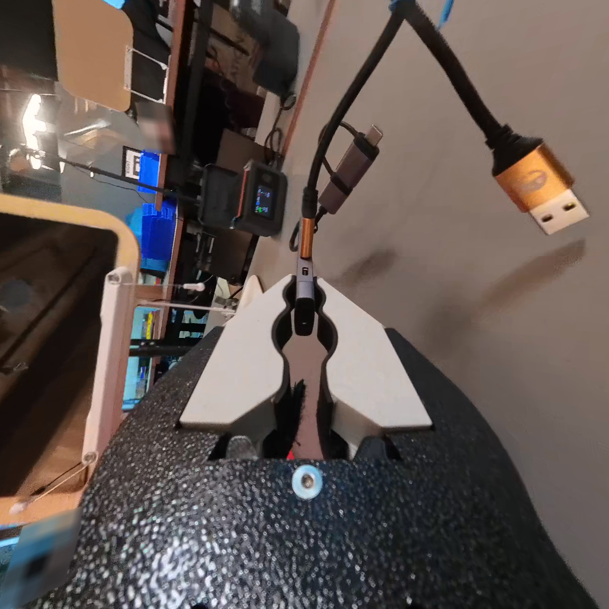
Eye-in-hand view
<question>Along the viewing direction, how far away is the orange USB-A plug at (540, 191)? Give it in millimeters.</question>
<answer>I'd estimate 85 mm.</answer>
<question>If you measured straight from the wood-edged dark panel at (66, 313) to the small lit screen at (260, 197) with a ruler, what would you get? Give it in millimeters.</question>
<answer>Best guess: 250 mm.</answer>
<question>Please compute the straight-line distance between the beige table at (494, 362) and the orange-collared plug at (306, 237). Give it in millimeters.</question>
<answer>It's about 102 mm.</answer>
